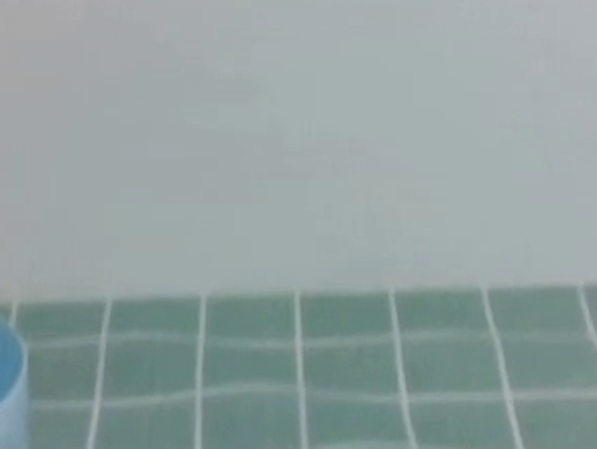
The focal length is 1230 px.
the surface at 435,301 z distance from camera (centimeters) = 63.6
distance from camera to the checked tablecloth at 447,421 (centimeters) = 56.5
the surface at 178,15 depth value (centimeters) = 56.0
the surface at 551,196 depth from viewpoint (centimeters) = 62.3
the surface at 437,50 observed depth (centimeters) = 57.2
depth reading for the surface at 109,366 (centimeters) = 59.8
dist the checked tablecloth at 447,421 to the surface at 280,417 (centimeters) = 7.7
